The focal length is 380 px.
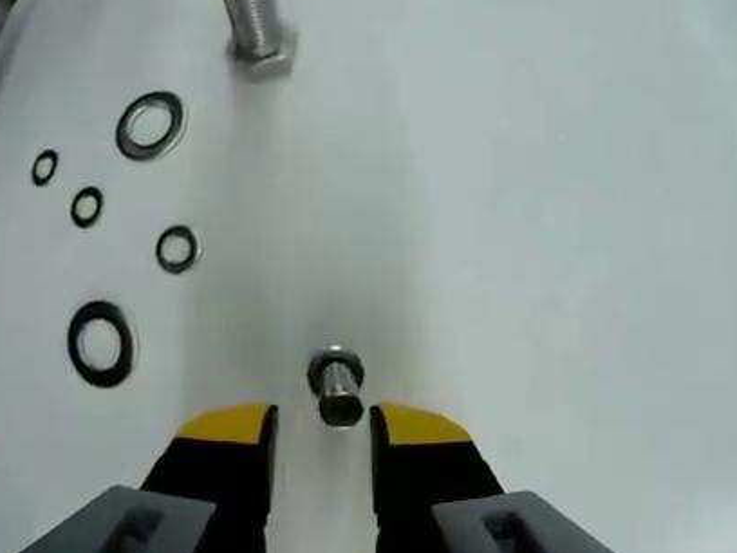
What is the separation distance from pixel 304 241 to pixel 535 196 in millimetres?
99

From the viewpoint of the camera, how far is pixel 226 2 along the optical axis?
0.11 meters

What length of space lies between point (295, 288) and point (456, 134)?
0.09m

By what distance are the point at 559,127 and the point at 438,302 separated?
0.10 m

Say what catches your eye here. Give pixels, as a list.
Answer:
- small bolt (335, 384)

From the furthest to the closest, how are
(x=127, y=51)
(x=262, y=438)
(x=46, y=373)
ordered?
(x=127, y=51) > (x=46, y=373) > (x=262, y=438)

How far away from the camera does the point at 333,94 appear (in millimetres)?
148

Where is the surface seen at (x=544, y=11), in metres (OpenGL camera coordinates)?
(0.112, 0.149, -0.170)

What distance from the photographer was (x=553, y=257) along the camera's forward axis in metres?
0.15

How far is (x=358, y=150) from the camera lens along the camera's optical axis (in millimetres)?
145

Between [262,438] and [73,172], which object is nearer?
[262,438]

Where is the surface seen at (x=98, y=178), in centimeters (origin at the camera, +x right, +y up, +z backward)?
(-11.7, 4.1, -13.3)

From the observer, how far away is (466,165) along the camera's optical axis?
14.9 cm

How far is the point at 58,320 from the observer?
0.12 m

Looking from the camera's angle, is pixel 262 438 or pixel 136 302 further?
pixel 136 302

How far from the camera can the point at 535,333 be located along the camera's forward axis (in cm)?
14.4

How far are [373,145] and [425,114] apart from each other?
0.092 feet

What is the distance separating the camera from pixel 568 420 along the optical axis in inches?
5.56
